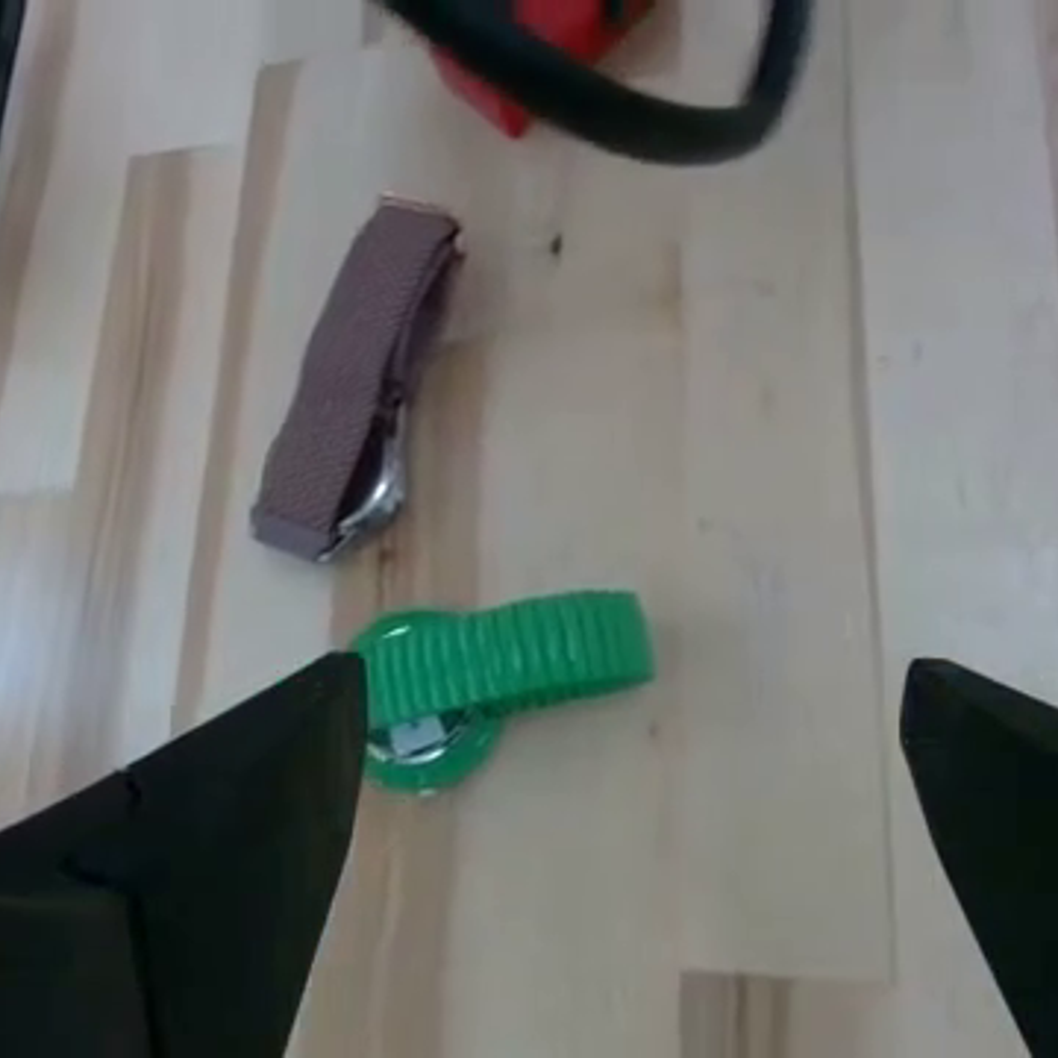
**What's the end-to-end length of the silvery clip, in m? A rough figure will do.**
Approximately 0.09 m

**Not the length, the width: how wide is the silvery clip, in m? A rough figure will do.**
Approximately 0.03 m

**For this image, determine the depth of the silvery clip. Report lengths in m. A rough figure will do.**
Approximately 0.24 m

